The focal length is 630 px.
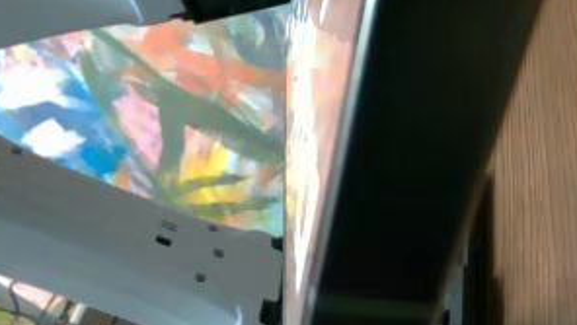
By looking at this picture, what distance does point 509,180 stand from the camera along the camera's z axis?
1.660ft

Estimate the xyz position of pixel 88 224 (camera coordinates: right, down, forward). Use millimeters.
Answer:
(-97, 30, 314)

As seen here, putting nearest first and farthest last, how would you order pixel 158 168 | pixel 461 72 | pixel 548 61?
pixel 461 72
pixel 548 61
pixel 158 168

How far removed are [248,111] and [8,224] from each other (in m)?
0.791

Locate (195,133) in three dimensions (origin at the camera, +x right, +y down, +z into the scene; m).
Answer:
(-0.166, -0.054, 1.149)

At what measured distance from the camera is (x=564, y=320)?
0.391 m

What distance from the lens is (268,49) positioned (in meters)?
0.965

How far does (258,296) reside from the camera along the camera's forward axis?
0.330 meters

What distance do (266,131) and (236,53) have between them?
0.170 m

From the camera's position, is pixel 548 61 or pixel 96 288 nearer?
pixel 96 288

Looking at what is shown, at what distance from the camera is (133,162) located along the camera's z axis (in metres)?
1.250

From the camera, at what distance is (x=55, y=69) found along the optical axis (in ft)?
3.631

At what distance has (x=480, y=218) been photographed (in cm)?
49.8

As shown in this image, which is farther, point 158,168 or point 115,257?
point 158,168

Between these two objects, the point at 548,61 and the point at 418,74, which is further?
the point at 548,61

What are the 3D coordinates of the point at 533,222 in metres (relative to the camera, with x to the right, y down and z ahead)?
(0.180, 0.044, 0.459)

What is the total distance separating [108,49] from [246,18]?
0.850 feet

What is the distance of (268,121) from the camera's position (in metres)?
1.086

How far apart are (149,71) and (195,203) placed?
1.126 ft

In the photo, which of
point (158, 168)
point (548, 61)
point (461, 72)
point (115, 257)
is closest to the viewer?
point (461, 72)

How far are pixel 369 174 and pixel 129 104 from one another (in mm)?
1125

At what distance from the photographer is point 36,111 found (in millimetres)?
1204

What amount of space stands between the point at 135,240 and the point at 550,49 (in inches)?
16.32
